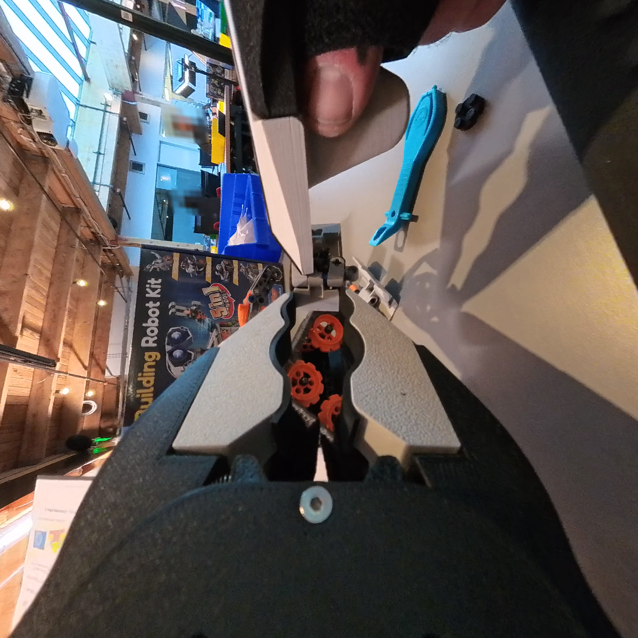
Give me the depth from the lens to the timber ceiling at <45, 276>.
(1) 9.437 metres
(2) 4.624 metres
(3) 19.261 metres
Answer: 2
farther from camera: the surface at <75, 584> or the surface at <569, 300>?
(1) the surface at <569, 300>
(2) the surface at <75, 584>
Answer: 1
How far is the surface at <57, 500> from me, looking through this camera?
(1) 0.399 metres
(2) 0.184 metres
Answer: 1
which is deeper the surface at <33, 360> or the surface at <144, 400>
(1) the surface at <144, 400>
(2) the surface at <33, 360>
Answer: 2
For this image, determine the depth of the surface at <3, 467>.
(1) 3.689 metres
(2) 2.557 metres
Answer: 1
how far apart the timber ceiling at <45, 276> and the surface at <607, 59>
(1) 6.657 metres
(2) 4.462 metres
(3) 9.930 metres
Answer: 1
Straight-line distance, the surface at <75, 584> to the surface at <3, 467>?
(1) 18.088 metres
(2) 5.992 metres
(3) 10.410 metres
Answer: 2
